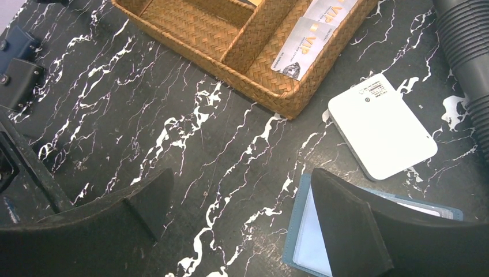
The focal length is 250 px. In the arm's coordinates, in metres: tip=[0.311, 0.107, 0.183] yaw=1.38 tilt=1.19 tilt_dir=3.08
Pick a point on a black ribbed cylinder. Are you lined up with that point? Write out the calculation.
Black ribbed cylinder: at (462, 21)
Where the gripper would land, going straight down: (280, 193)
Error right in the image ≈ 0.201 m
Error up in the image ≈ 0.157 m
Image right, in the arm's axes = (cos(yaw), sin(yaw)) = (cos(1.38), sin(1.38)) = (0.190, 0.982)
Image up, in the arm's axes = (-sin(yaw), cos(yaw)) = (-0.982, 0.190)
Move = error right × image right + error up × image up = 0.201 × (0.190, 0.982) + 0.157 × (-0.982, 0.190) = (-0.116, 0.227) m
New position = tip + move = (0.311, 0.107) + (-0.116, 0.227) = (0.195, 0.334) m
Length of the move = √((-0.116)² + 0.227²) = 0.255 m
Lined up (within 0.02 m)? 0.255 ≥ 0.02, so no
